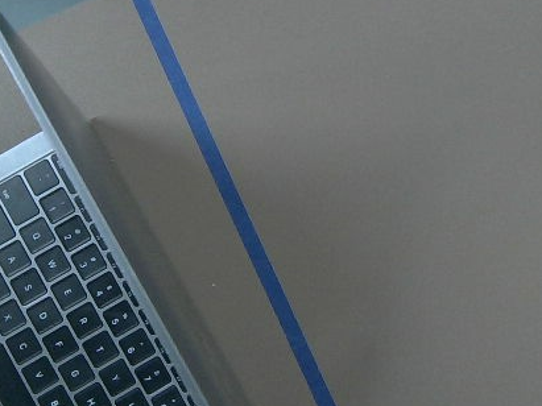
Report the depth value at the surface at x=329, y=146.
It's 385 millimeters away.

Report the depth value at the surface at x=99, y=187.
It's 167 millimeters away.

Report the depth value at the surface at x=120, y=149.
It's 384 millimeters away.

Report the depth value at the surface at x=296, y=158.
It's 385 millimeters away.

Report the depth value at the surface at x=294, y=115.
It's 385 millimeters away.

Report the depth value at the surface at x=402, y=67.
It's 384 millimeters away.

